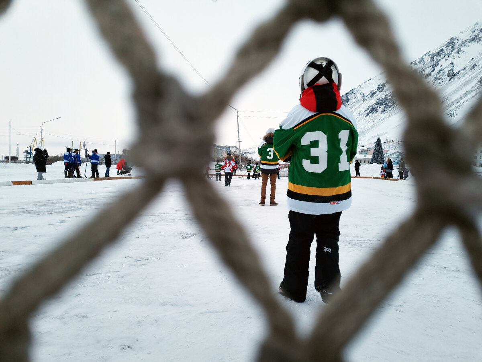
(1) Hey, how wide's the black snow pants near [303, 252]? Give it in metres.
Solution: approximately 0.33 meters
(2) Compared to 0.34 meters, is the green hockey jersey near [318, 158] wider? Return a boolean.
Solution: true
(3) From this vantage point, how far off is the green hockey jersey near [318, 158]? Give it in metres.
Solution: approximately 1.94 meters
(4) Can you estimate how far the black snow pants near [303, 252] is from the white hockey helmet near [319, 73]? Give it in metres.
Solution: approximately 1.07 meters
